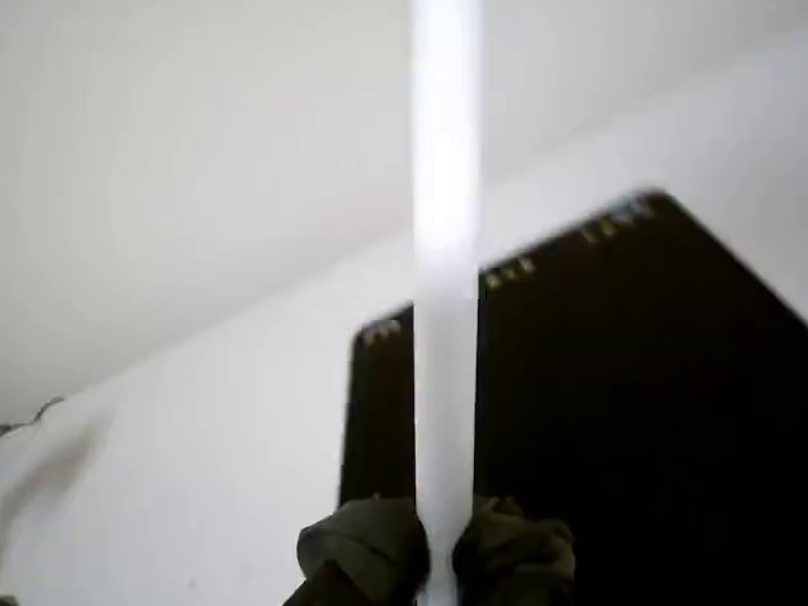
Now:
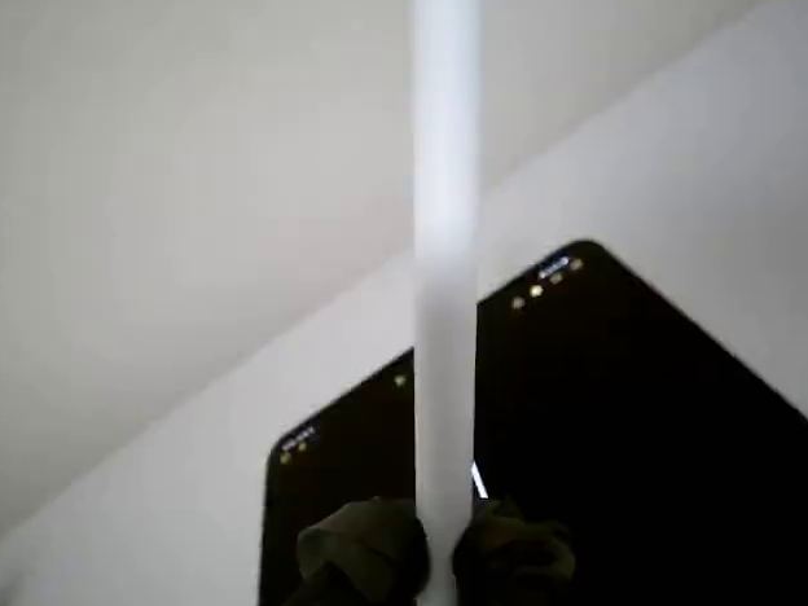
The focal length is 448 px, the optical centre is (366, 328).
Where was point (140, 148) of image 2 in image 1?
[281, 63]
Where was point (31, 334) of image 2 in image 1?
[153, 213]
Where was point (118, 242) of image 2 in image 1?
[243, 145]
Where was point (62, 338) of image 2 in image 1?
[177, 221]
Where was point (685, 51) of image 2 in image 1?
out of view
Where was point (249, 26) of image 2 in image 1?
out of view
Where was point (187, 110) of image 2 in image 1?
[328, 36]
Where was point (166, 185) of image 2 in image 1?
[294, 101]
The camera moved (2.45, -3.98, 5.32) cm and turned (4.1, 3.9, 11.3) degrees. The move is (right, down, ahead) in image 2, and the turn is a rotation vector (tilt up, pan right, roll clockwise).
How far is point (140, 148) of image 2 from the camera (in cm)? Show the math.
In image 1: (281, 63)
Lens distortion: small
Corrected for the turn = (281, 63) rotated by (-4.1, -3.9, -11.3) degrees = (206, 124)
Parallax in x = 206 - 140 = 66 px
Pixels from centre = 206 - 366 = -160 px
Depth = (focal length * move right - pixels from centre * move ahead) / parallax = (448 * 2.45 - (-160) * 5.32) / 66 = (1097.6 - (-851.2)) / 66 = 1948.8 / 66 = 29.5 cm
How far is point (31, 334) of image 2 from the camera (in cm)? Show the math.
In image 1: (153, 213)
Lens distortion: small
Corrected for the turn = (153, 213) rotated by (-4.1, -3.9, -11.3) degrees = (101, 291)
Parallax in x = 101 - 31 = 70 px
Pixels from centre = 101 - 366 = -265 px
Depth = (focal length * move right - pixels from centre * move ahead) / parallax = (448 * 2.45 - (-265) * 5.32) / 70 = (1097.6 - (-1409.8)) / 70 = 2507.4 / 70 = 35.8 cm
